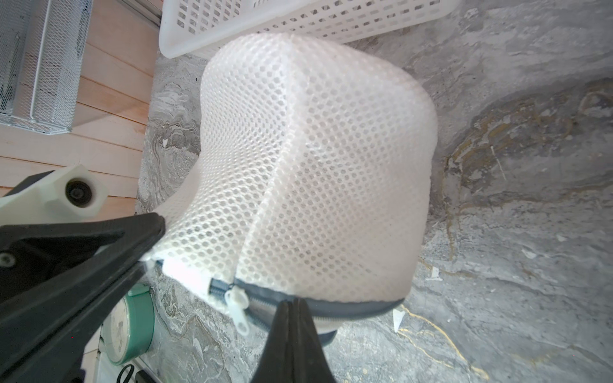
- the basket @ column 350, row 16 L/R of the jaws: Right.
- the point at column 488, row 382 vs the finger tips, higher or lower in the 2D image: Lower.
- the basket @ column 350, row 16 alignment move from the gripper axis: Right: 48 millimeters, up: 131 millimeters.
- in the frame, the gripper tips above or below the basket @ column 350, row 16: Below.
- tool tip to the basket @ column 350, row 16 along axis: 175 millimeters.
